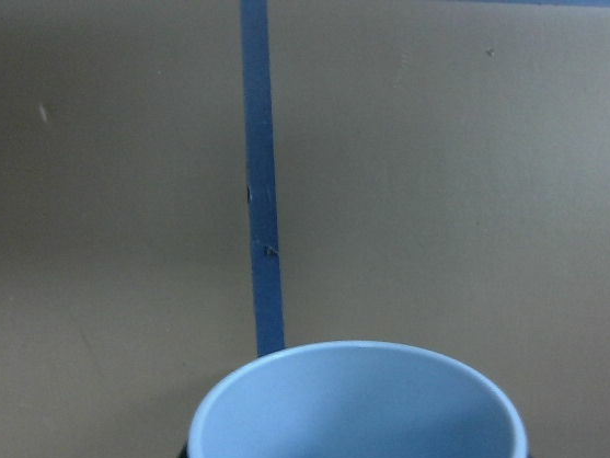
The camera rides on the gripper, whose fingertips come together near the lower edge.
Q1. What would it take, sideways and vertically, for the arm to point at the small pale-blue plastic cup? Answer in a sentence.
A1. Slide 0.2 in to the left and 0.5 in up.

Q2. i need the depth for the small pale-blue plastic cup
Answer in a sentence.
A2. Its depth is about 5.6 in.

